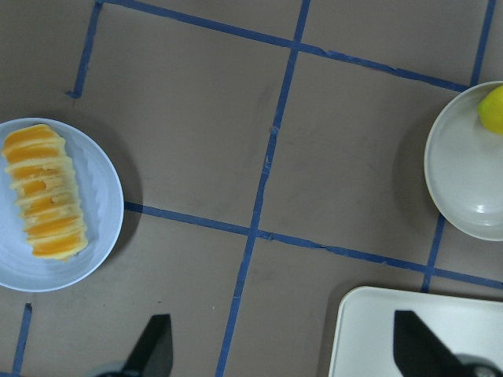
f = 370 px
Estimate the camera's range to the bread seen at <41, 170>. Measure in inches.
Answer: about 15.7 in
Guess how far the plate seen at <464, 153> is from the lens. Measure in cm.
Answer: about 47.1 cm
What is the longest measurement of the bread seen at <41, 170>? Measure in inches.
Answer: about 6.0 in
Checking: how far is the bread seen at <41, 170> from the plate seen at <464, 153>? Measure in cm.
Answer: about 50.9 cm
